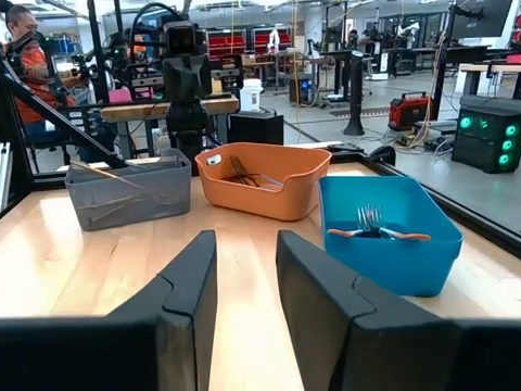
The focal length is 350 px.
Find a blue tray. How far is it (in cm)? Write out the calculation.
Pixel: (407, 265)
Edges: (325, 236), (461, 236)
Apparent size = 461 - 325 = 136 px
Real size ~ 12.8 cm
Depth = focal length * real size / apparent size = 350 * 12.8 / 136 = 32.9 cm
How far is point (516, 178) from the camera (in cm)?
282.1
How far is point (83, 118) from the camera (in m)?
2.066
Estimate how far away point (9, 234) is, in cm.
55.9
